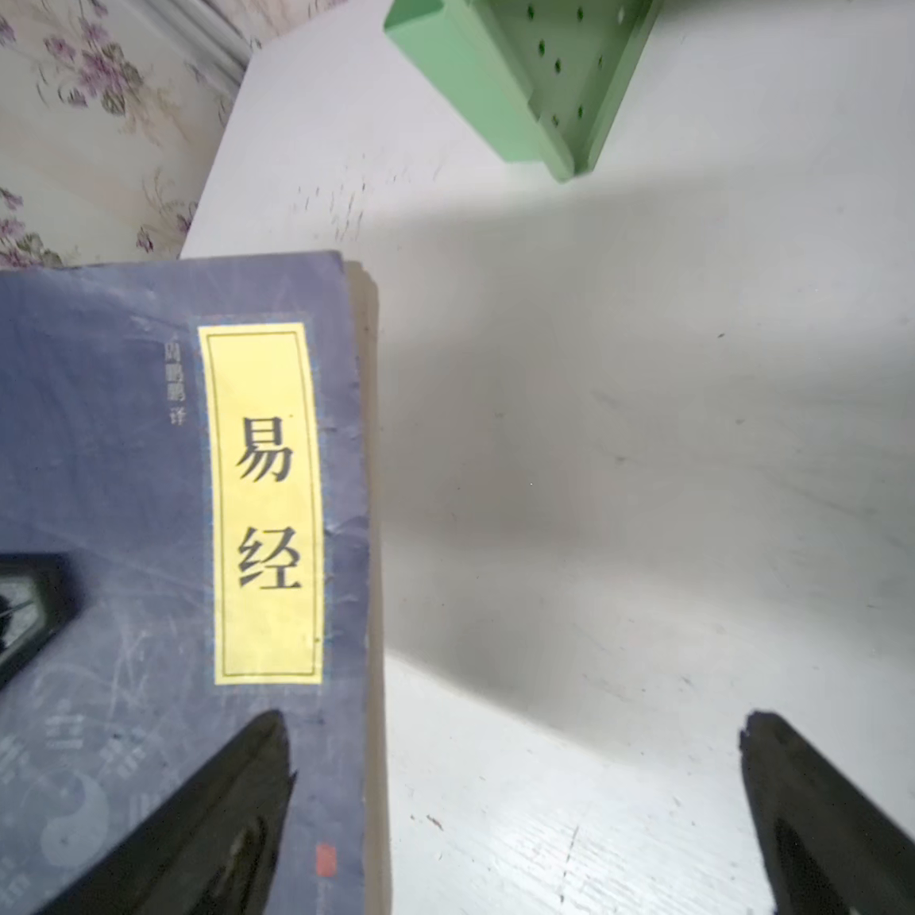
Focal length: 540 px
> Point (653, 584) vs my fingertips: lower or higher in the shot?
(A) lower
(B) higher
(B)
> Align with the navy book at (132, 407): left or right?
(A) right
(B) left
(B)
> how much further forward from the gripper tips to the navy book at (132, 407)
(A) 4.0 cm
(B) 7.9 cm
(B)
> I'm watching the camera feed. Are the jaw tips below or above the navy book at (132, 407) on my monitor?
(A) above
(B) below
(B)
